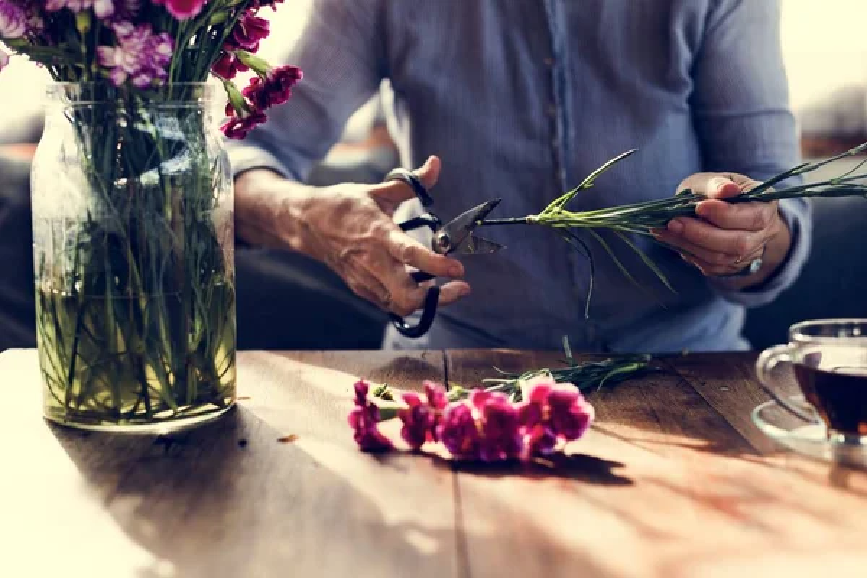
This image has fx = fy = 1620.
Distance from camera to the glass jar vase: does it exceed 2 metres?
Options: Yes | No
No
Estimate how far from the lens the pruning shears is.
Options: 1.36 metres | 0.48 metres | 0.81 metres
1.36 metres
Point (171, 127): less than 2 metres from camera?
Options: No | Yes
Yes
Find the depth of point (168, 344).
Options: 1.71 metres | 1.12 metres | 0.73 metres
1.12 metres
distance the glass jar vase at (133, 257) and the pruning shears at (441, 244)
Options: 0.75 metres | 0.22 metres | 0.34 metres | 0.50 metres
0.34 metres
